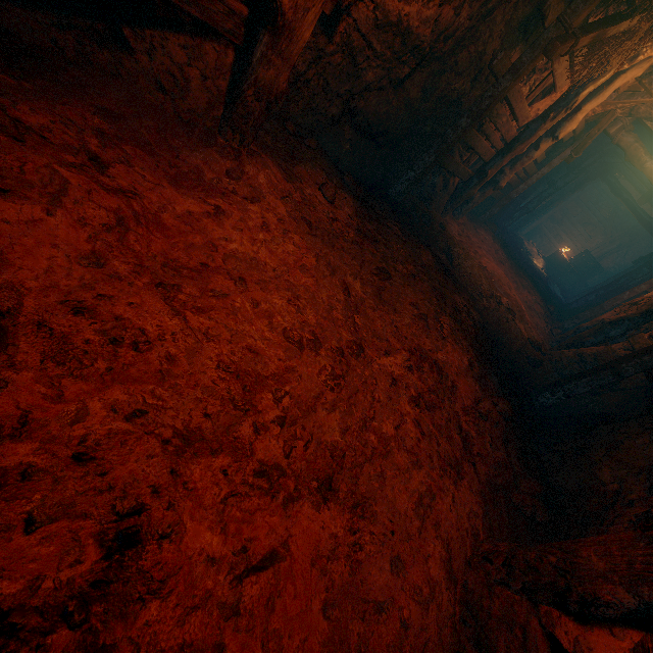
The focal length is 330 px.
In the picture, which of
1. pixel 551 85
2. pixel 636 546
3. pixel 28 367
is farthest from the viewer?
pixel 551 85

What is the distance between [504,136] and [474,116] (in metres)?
2.08

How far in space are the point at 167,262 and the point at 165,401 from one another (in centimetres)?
98

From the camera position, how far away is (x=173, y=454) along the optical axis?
4.69 feet

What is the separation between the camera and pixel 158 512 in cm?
129

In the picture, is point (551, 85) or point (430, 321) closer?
point (430, 321)

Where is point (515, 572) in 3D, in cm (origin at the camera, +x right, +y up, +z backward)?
(118, -153, -203)

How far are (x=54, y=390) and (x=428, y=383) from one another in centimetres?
283

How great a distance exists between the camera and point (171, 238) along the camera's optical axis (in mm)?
2209

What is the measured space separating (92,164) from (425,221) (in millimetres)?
5662

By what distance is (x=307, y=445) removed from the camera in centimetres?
201

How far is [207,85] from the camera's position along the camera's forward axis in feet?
8.73

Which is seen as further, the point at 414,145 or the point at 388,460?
the point at 414,145

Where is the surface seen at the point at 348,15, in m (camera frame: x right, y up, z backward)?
(0.23, 3.19, -3.35)

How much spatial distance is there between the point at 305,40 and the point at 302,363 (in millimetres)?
2473

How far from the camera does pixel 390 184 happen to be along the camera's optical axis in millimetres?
6316

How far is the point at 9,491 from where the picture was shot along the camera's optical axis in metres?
1.08

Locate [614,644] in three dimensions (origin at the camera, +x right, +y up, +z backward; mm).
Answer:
(1438, -1586, -1629)

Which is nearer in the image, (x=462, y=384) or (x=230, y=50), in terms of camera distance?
(x=230, y=50)

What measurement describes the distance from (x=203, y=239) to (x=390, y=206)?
3962 mm

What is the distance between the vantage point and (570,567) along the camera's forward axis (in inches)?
72.4

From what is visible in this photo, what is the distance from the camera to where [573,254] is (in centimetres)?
1906

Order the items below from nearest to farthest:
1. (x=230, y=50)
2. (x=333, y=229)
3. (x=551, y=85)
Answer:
(x=230, y=50) → (x=333, y=229) → (x=551, y=85)
